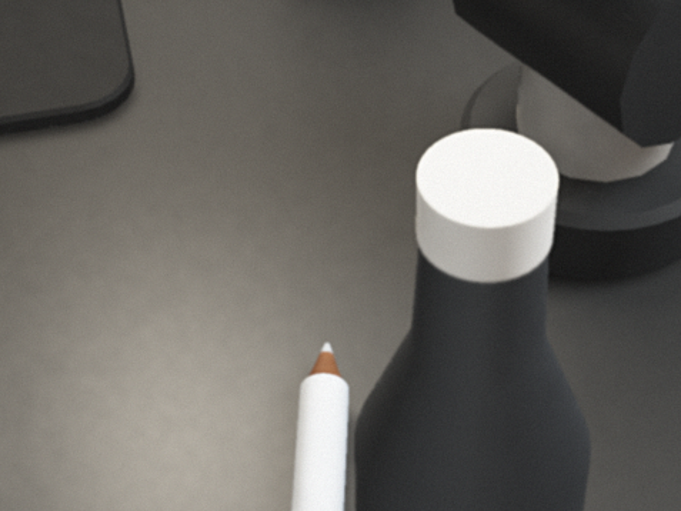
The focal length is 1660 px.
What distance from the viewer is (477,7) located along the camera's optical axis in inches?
23.99

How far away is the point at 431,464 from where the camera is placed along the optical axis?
39.7cm

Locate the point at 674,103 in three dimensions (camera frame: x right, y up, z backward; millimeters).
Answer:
(119, 54, -593)

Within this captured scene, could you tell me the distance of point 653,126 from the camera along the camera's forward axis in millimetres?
592

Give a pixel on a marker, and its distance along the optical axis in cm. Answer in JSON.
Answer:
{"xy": [319, 487], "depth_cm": 56.2}

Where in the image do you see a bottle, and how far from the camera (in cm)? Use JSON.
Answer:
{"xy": [473, 414], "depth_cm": 38.7}

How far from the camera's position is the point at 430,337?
0.38 metres

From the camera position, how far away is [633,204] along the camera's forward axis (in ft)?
2.05

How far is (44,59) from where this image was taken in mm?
731

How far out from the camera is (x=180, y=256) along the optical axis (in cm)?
66.1

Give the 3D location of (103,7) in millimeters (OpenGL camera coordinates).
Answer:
(-108, 113, -755)

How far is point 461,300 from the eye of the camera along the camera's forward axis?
1.197 feet
